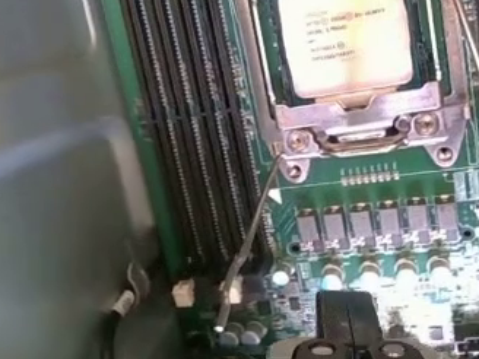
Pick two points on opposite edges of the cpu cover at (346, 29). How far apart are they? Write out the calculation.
True span ≈ 7.7 cm
Edge pixels: (244, 51), (460, 6)
Span in the image = √((460 − 244)² + (51 − 6)²) = 221 px
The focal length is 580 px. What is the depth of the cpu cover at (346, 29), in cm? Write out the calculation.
Distance from the camera = focal length × true span ÷ span in the image = 580 × 7.7 ÷ 221 = 20.2 cm
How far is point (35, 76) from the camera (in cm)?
18.1
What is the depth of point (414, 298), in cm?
22.3
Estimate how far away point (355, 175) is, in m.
0.215
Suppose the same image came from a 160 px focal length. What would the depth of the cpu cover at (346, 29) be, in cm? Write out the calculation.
Distance from the camera = focal length × true span ÷ span in the image = 160 × 7.7 ÷ 221 = 5.6 cm
